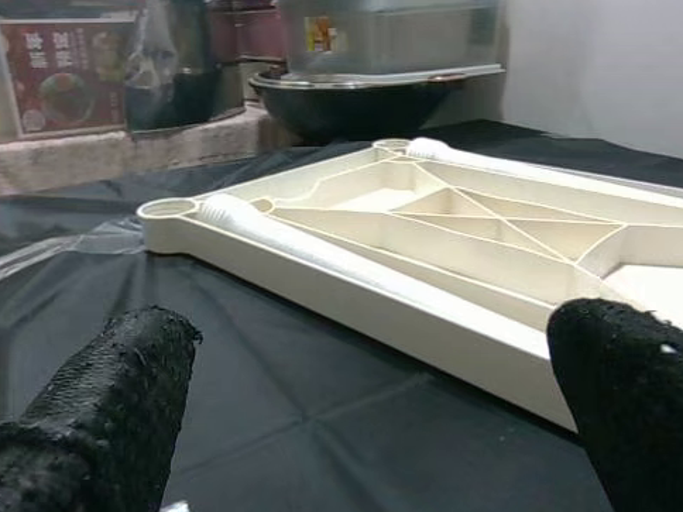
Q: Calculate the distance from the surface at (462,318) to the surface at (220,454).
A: Somewhere around 144 mm.
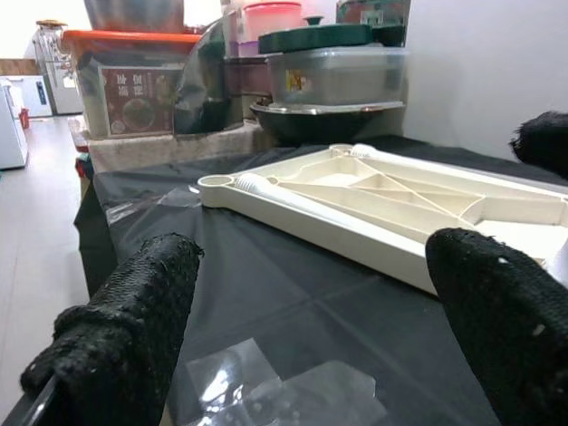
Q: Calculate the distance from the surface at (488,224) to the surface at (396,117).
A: Somewhere around 627 mm.
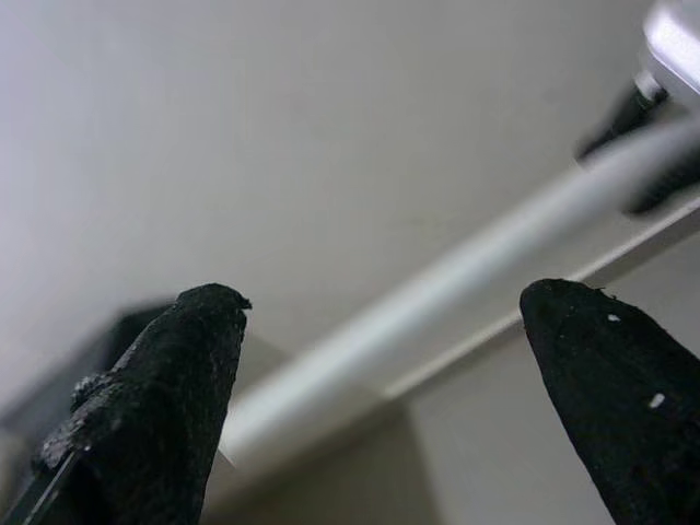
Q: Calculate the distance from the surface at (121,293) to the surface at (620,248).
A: Somewhere around 961 mm.
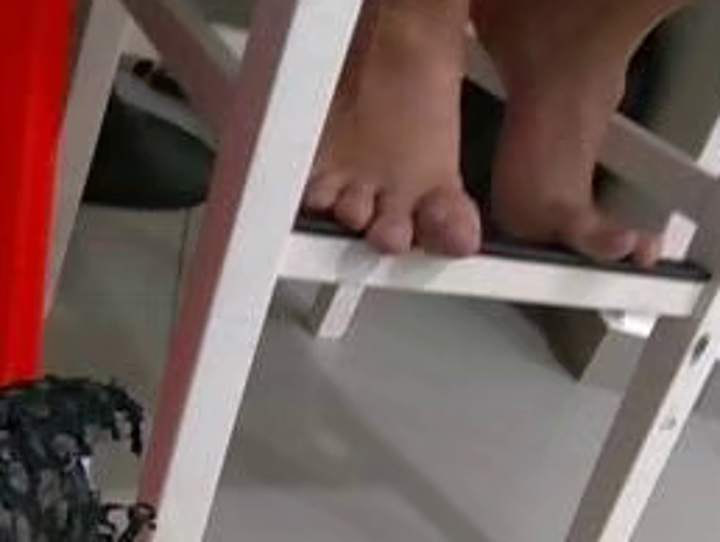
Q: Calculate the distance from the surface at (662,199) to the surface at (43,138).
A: Somewhere around 431 mm.
